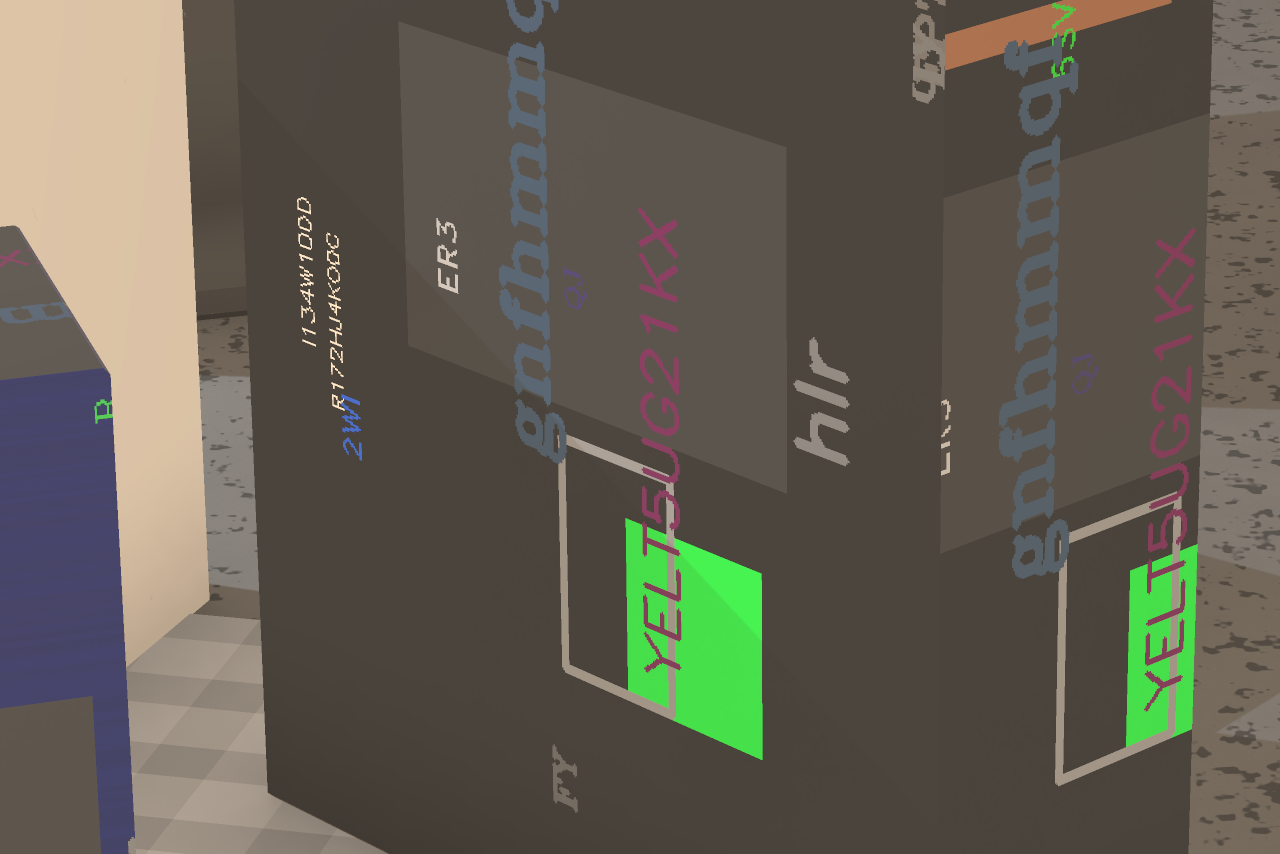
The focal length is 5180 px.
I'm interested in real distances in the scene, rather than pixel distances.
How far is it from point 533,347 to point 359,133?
0.053m

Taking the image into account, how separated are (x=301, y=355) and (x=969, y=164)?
176 mm

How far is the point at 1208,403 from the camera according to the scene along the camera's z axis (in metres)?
1.156

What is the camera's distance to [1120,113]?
0.813 m

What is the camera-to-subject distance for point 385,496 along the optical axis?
0.918 metres

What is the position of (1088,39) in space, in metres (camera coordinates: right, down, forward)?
(0.070, -0.060, 0.803)

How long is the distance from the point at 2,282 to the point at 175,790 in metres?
0.251

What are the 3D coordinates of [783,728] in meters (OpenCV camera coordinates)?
(0.024, 0.050, 0.851)

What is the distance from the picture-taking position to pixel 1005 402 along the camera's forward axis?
0.812 metres

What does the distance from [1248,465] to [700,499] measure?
0.295 m

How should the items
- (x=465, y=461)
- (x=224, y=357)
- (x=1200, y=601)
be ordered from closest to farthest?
(x=465, y=461)
(x=1200, y=601)
(x=224, y=357)

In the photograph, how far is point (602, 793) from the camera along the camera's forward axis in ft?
2.928

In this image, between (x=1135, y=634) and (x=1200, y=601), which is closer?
(x=1135, y=634)

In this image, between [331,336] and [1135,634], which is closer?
[1135,634]

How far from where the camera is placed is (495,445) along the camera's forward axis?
0.890m

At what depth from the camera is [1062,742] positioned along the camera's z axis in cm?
84.4

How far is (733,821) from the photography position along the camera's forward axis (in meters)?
0.867

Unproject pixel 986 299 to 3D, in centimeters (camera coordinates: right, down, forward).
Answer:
(5.4, -2.0, 80.3)

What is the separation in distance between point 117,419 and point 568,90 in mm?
190

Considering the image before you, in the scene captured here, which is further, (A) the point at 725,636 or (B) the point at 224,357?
(B) the point at 224,357

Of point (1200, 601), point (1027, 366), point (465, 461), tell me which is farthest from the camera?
point (1200, 601)

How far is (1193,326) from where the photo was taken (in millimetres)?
839

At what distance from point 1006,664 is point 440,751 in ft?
0.445
